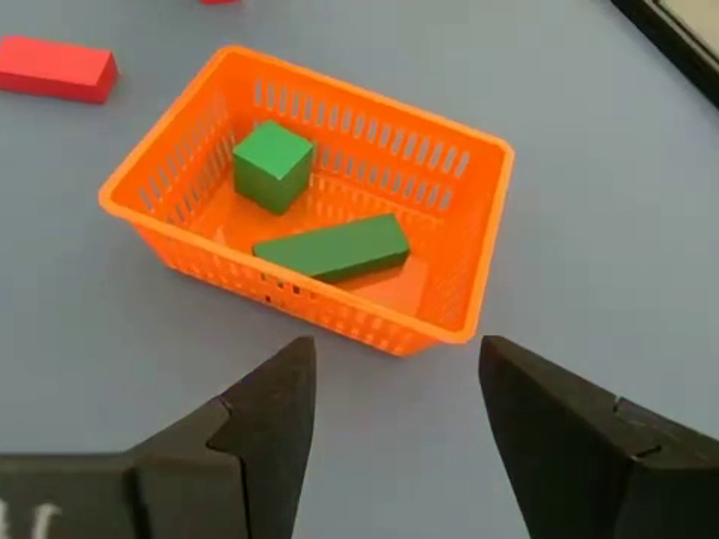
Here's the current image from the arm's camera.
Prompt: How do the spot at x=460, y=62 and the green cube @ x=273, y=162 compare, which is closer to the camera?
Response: green cube @ x=273, y=162

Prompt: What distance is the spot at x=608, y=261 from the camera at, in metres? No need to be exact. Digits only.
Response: 0.27

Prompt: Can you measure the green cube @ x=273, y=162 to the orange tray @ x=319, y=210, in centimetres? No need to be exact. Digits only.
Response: 4

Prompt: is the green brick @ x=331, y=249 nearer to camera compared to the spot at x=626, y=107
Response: Yes.

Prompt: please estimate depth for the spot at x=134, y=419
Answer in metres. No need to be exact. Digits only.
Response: 0.19

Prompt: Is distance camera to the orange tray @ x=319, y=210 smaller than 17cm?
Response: No.

